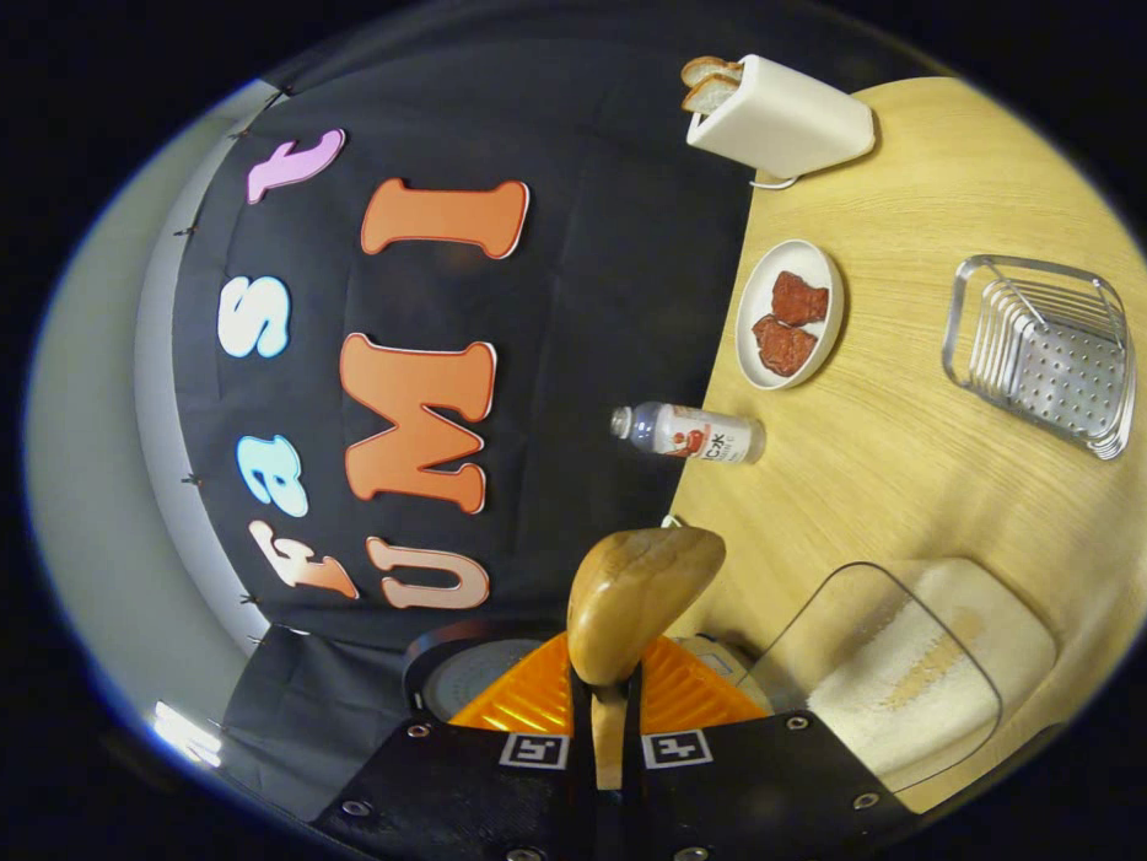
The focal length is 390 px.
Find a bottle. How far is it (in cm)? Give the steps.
Location: (690, 432)
Edge pixels: (612, 421), (763, 445)
Apparent size = √((763 - 612)² + (445 - 421)²) = 153 px
Physical size ≈ 18.3 cm
Depth = focal length × physical size / apparent size = 390 × 18.3 / 153 = 46.6 cm
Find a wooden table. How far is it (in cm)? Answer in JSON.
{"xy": [917, 491], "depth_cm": 22.1}
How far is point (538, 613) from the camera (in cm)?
89.7
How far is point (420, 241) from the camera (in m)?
0.508
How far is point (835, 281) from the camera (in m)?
0.295
